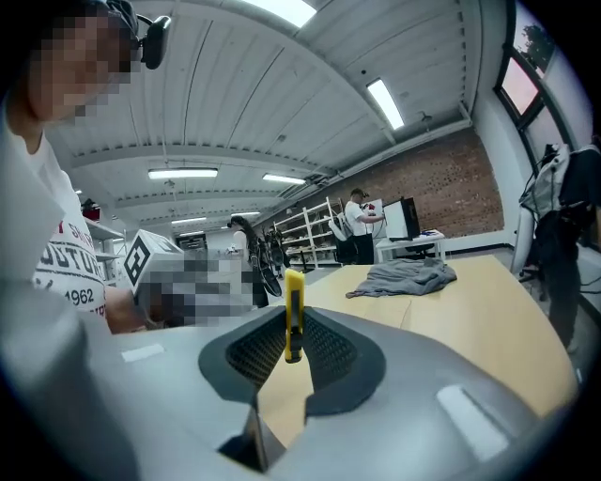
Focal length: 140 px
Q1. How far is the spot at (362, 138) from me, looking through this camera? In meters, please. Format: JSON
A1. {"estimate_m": 2.606}

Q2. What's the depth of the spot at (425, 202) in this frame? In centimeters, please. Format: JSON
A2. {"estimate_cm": 254.7}

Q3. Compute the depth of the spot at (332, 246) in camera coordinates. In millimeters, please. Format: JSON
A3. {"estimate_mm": 4443}

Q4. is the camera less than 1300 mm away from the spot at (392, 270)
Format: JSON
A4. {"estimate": true}

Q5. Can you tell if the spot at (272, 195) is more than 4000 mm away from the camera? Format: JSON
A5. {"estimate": true}

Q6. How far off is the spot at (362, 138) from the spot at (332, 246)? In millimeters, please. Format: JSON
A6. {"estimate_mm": 3098}

